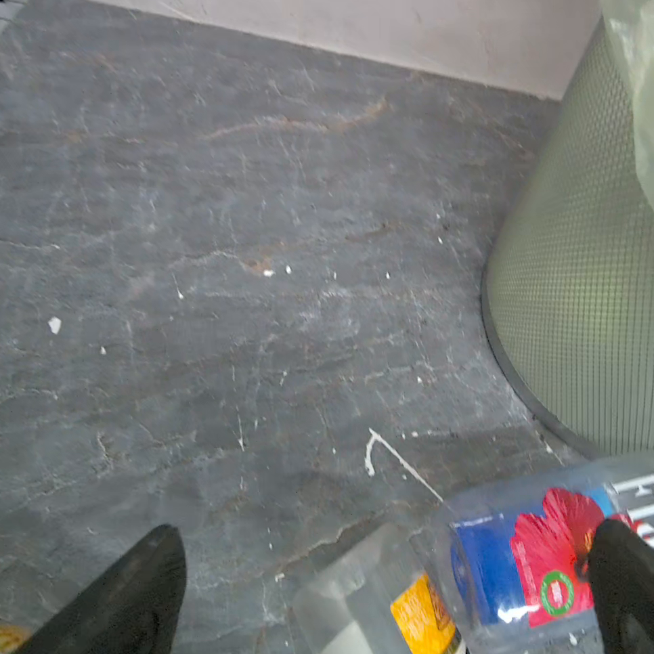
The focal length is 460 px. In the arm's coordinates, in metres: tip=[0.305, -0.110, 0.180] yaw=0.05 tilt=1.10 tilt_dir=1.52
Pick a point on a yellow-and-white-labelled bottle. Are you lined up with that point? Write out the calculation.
Yellow-and-white-labelled bottle: pixel (416, 642)
Going straight down, the gripper lands at: (334, 603)
Error right in the picture ≈ 0.033 m
Error up in the picture ≈ -0.012 m
Picture right, in the arm's axes = (cos(yaw), sin(yaw)) = (cos(0.05), sin(0.05)) = (0.999, 0.050)
Picture up, in the arm's axes = (-sin(yaw), cos(yaw)) = (-0.050, 0.999)
Move = error right × picture right + error up × picture up = 0.033 × (0.999, 0.050) + (-0.012) × (-0.050, 0.999) = (0.034, -0.010) m
Target = tip + move = (0.305, -0.110) + (0.034, -0.010) = (0.339, -0.120) m
Distance to move = √(0.034² + (-0.010)²) = 0.035 m
Lined up (within 0.02 m)? 0.035 ≥ 0.02, so no
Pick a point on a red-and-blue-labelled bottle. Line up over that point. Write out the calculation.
Red-and-blue-labelled bottle: pixel (548, 564)
Going straight down, the gripper lands at: (334, 603)
Error right in the picture ≈ 0.090 m
Error up in the picture ≈ 0.014 m
Picture right, in the arm's axes = (cos(yaw), sin(yaw)) = (cos(0.05), sin(0.05)) = (0.999, 0.050)
Picture up, in the arm's axes = (-sin(yaw), cos(yaw)) = (-0.050, 0.999)
Move = error right × picture right + error up × picture up = 0.090 × (0.999, 0.050) + 0.014 × (-0.050, 0.999) = (0.089, 0.018) m
Target = tip + move = (0.305, -0.110) + (0.089, 0.018) = (0.394, -0.092) m
Distance to move = √(0.089² + 0.018²) = 0.091 m
Lined up already (within 0.02 m)? 0.091 ≥ 0.02, so no
